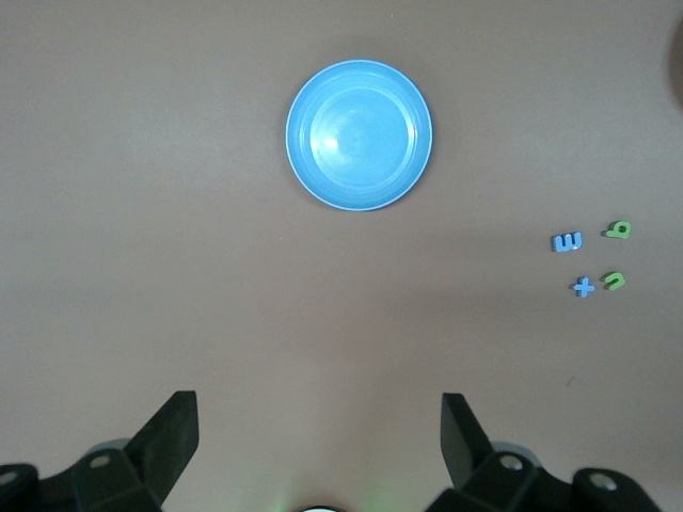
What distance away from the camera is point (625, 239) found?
59.8 cm

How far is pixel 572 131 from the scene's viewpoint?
0.573 m

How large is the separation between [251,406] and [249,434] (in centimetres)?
5.1

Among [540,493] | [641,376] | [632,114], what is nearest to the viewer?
[540,493]

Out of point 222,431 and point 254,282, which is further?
point 222,431

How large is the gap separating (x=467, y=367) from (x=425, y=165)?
318 mm

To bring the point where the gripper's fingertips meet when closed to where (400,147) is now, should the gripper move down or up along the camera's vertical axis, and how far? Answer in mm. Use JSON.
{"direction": "up", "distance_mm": 220}

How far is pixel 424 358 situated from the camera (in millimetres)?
644

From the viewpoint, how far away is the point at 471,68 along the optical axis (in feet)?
1.846

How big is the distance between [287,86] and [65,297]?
47.5 centimetres

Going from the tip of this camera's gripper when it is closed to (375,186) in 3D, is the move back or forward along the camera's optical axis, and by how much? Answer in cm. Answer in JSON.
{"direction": "forward", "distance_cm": 42.2}

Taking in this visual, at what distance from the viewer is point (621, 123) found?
568mm

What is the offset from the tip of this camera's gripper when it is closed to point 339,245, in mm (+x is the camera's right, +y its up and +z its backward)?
(3, 84, -451)

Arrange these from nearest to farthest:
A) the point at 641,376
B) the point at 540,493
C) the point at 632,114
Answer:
the point at 540,493 → the point at 632,114 → the point at 641,376

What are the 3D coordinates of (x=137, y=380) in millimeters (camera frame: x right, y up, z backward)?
(-339, -195, -670)

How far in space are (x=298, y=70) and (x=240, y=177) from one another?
0.170 m

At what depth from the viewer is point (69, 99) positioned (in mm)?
591

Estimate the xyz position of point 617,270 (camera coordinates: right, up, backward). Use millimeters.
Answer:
(403, -14, -607)

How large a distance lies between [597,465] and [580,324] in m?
0.245

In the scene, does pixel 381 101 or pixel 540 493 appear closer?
pixel 540 493

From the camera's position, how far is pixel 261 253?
62.2 centimetres

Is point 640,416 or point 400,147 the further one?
point 640,416

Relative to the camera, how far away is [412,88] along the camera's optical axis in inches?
21.51

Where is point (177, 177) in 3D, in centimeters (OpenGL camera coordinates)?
(-24.6, 12.2, -60.6)

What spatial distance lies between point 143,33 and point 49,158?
0.231m

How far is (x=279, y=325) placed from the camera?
0.643 metres

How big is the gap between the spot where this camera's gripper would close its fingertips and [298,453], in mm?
585
